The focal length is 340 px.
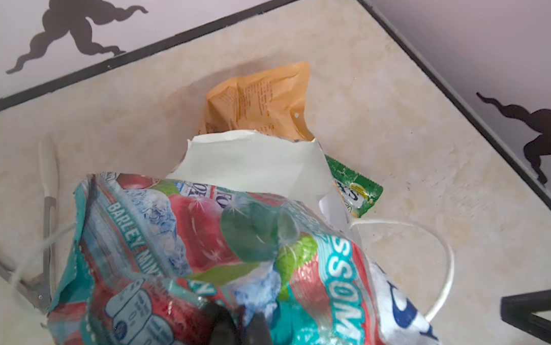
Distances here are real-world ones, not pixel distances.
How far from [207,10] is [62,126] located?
0.350 meters

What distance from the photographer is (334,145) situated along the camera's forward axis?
1.935 feet

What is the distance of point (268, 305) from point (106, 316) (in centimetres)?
4.4

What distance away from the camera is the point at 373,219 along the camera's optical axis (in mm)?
546

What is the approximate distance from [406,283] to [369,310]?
0.447 meters

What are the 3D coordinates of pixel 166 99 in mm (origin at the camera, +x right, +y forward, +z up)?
(-191, 567, 120)

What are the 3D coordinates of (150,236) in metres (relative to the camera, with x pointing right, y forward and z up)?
(-0.041, 0.110, -0.019)

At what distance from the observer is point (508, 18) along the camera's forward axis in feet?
1.949

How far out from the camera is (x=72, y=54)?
1.822 ft

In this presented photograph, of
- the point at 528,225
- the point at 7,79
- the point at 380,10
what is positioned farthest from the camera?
the point at 380,10

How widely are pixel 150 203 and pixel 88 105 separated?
514mm

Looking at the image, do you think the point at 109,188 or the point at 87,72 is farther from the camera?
the point at 87,72

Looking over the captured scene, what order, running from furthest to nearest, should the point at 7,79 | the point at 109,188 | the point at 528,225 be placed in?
the point at 528,225 > the point at 7,79 > the point at 109,188

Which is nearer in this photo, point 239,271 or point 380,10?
point 239,271

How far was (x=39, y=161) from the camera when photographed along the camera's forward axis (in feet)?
1.505

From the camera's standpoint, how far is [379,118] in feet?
2.054

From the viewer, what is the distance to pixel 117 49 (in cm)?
60.2

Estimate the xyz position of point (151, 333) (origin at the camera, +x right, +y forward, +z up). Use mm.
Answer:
(-33, 89, -39)

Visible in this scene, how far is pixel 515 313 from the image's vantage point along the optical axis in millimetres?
245

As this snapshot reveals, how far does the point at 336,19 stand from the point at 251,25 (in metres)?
0.181

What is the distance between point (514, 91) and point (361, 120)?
0.273m

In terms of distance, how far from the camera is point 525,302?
0.786 feet

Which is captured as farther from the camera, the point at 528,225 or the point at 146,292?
the point at 528,225
